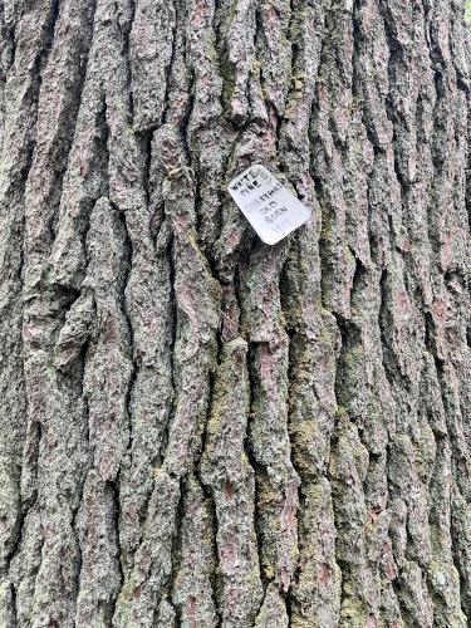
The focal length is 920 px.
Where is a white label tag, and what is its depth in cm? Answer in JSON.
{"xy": [268, 204], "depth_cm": 96.8}
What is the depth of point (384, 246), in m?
1.07
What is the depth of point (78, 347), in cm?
96.5
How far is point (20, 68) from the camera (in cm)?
106.9
